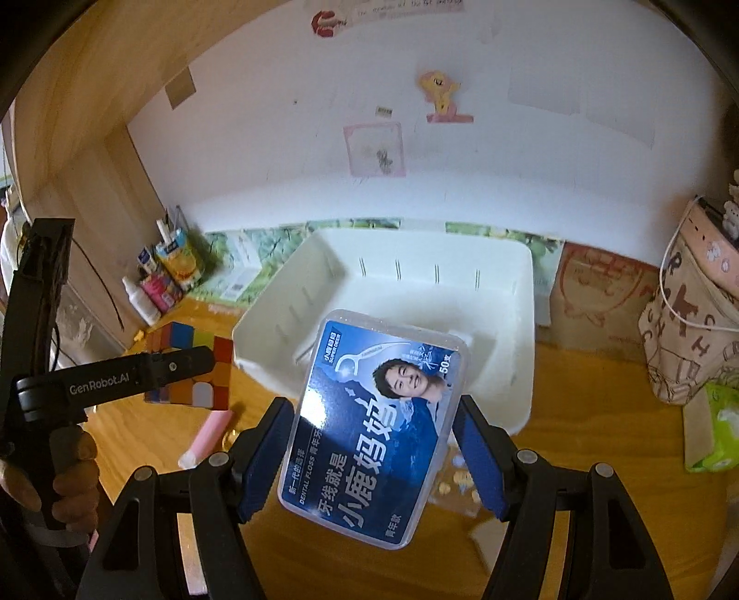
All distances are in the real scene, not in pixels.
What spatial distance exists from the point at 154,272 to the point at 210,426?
0.40 metres

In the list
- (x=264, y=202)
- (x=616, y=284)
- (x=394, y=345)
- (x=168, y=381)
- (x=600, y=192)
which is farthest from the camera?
(x=264, y=202)

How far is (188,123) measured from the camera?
31.4cm

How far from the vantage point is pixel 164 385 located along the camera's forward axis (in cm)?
12.8

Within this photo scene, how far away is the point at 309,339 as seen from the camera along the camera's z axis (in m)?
0.39

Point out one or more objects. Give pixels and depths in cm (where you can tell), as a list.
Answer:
- floss box [372, 431]: 9.6 cm
- white bin [517, 295]

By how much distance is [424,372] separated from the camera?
0.10 meters

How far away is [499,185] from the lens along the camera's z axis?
10.74 inches

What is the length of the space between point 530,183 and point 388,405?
0.30 meters

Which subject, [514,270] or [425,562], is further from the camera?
[514,270]

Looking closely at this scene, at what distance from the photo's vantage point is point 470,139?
0.24 meters

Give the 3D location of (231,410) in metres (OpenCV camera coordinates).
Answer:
(-0.190, 0.112, 0.335)

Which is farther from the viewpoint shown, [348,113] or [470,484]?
[348,113]

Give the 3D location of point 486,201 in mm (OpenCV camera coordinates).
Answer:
(132, -146, 293)

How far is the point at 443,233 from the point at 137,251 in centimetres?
63.6

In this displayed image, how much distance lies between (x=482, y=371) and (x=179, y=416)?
1.401 feet

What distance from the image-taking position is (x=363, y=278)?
45.1 cm

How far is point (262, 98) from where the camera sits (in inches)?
10.50
